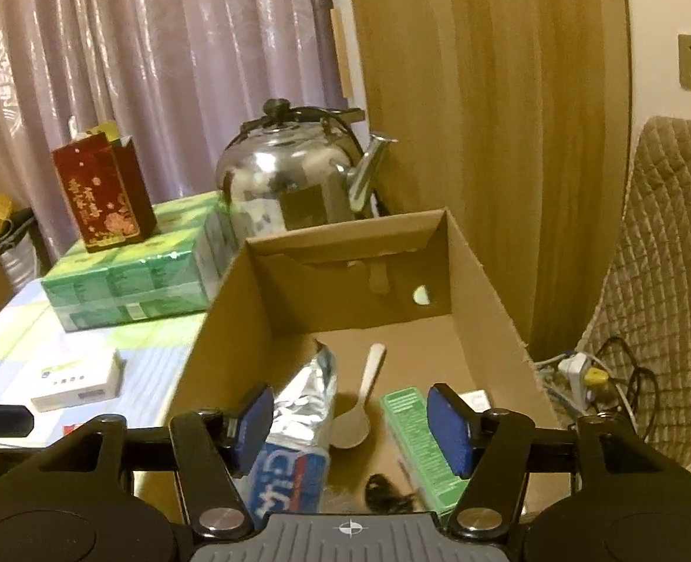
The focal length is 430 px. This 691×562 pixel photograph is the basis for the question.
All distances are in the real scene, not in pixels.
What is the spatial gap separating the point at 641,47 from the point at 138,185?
0.86 metres

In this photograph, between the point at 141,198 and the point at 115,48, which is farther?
the point at 115,48

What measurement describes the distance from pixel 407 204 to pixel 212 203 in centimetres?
32.1

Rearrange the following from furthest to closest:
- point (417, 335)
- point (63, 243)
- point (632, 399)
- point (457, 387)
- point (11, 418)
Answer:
point (63, 243)
point (632, 399)
point (417, 335)
point (457, 387)
point (11, 418)

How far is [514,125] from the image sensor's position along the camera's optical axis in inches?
26.38

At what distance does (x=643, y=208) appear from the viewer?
0.59 meters

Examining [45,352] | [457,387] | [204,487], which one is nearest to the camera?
[204,487]

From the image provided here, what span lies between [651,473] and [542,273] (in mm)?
834

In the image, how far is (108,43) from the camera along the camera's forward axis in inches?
47.91

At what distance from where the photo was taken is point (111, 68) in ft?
4.13

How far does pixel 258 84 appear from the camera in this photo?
1365 mm

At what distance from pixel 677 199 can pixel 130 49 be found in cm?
162.8

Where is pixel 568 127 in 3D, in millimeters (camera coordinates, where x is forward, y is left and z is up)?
(671, -392, 271)

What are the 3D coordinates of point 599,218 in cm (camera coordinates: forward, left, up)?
(76.1, -50.2, 12.5)

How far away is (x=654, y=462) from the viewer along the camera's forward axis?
2.49 inches

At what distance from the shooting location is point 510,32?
0.59 meters

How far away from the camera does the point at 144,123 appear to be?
1.40 m

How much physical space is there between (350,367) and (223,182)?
328 millimetres

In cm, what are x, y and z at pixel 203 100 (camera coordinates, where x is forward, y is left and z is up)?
(141.3, 50.3, 64.0)

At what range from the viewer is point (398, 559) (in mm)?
49

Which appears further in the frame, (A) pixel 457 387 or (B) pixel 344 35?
(B) pixel 344 35

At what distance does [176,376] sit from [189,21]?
52.09 inches
